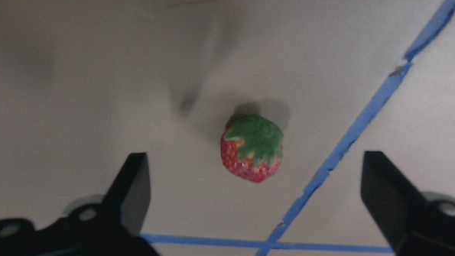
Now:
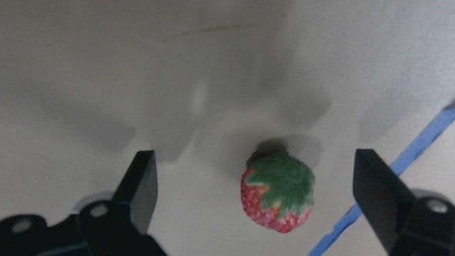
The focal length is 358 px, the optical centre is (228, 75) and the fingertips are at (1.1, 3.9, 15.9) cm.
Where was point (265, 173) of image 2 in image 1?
[241, 129]
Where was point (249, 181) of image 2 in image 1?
[227, 137]
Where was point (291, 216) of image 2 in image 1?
[263, 166]
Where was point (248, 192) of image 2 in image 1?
[227, 148]
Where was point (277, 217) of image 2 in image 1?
[251, 166]
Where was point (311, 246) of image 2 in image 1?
[284, 211]
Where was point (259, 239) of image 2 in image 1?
[237, 201]
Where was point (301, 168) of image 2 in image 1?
[272, 126]
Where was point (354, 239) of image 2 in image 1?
[322, 203]
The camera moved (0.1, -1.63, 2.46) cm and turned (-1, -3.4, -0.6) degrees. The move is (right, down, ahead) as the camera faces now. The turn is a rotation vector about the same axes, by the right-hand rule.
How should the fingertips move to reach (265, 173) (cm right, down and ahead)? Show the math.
Match in image 1: (241, 129)
Lens distortion: small
Corrected for the turn = (241, 129) rotated by (1, 3.4, 0.6) degrees = (262, 123)
Disparity in y = 123 - 173 = -50 px
Pixels from centre = 123 - 75 = 48 px
Depth = (focal length * move down - pixels from centre * move ahead) / disparity = (358 * (-1.63) - 48 * 2.46) / (-50) = (-583.54 - 118.08) / (-50) = -701.62 / (-50) = 14.0 cm
Right of the camera = (x - centre x) * depth / focal length = (265 - 228) * 14.0 / 358 = 1.4 cm
Down from the camera = (y - centre y) * depth / focal length = (173 - 75) * 14.0 / 358 = 3.8 cm
Offset = (right, down, depth) - fingertips = (1.4, 3.8, 14.0) - (1.1, 3.9, 15.9) = (0.3, -0.1, -1.9) cm
Between the fingers? yes
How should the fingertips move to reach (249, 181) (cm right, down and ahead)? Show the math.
Match in image 1: (227, 137)
Lens distortion: small
Corrected for the turn = (227, 137) rotated by (1, 3.4, 0.6) degrees = (248, 131)
Disparity in y = 131 - 181 = -50 px
Pixels from centre = 131 - 75 = 56 px
Depth = (focal length * move down - pixels from centre * move ahead) / disparity = (358 * (-1.63) - 56 * 2.46) / (-50) = (-583.54 - 137.76) / (-50) = -721.3 / (-50) = 14.4 cm
Right of the camera = (x - centre x) * depth / focal length = (249 - 228) * 14.4 / 358 = 0.8 cm
Down from the camera = (y - centre y) * depth / focal length = (181 - 75) * 14.4 / 358 = 4.3 cm
Offset = (right, down, depth) - fingertips = (0.8, 4.3, 14.4) - (1.1, 3.9, 15.9) = (-0.3, 0.4, -1.5) cm
Between the fingers? yes
